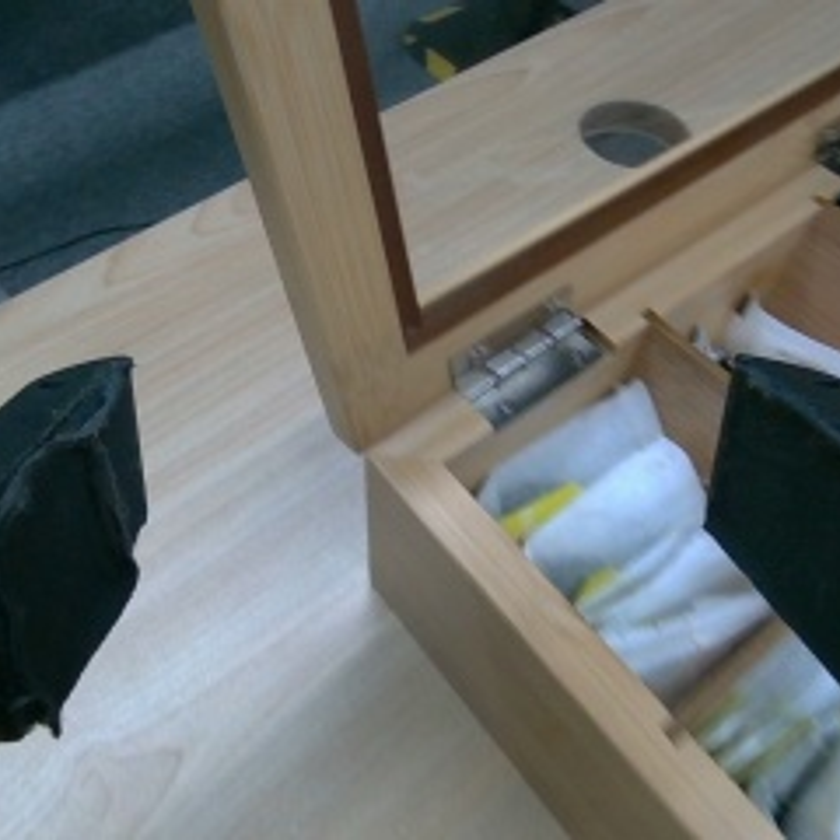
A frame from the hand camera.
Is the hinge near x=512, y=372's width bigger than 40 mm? no
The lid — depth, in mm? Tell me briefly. The lid has a depth from the camera of 318 mm.
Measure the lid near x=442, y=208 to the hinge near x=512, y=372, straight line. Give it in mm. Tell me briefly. Straight-line distance, the lid near x=442, y=208 to the hinge near x=512, y=372: 160 mm.
